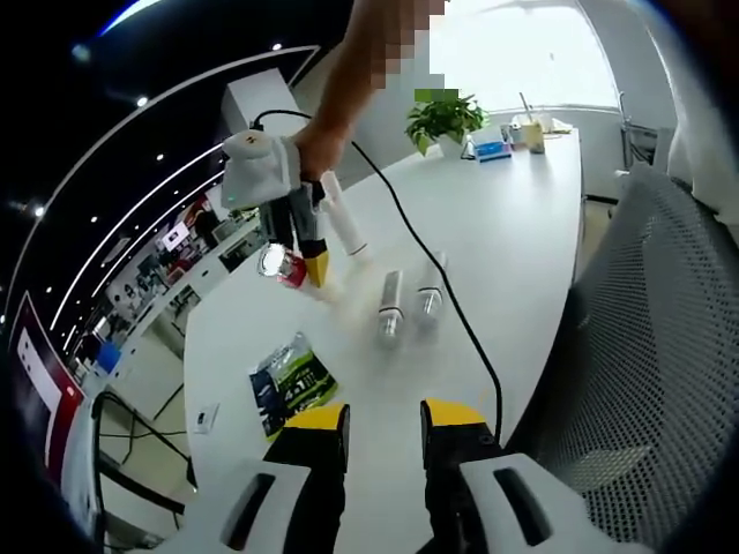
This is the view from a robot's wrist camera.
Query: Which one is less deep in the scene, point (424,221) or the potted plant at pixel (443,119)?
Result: Point (424,221)
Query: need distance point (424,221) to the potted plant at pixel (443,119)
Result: ~72.1 cm
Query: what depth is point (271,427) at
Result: ~23.6 cm
